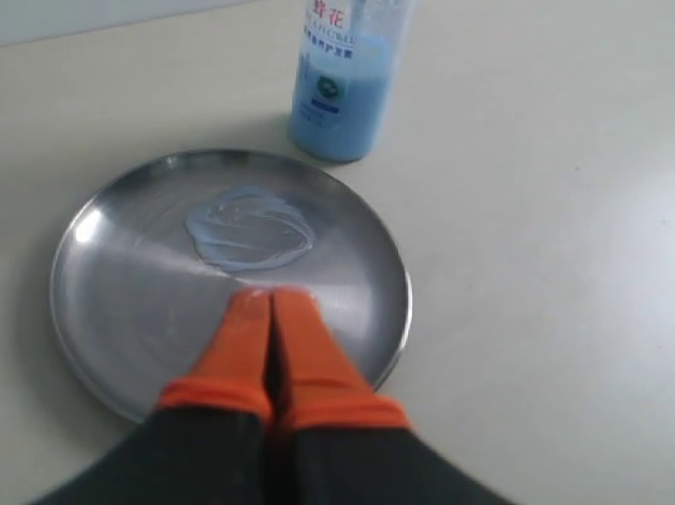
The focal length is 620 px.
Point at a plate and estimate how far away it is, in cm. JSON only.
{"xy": [120, 291], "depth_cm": 44.6}
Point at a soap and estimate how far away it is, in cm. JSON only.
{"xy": [249, 227], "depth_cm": 50.2}
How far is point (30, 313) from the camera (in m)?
0.428
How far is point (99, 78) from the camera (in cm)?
62.9
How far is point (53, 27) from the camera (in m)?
0.669
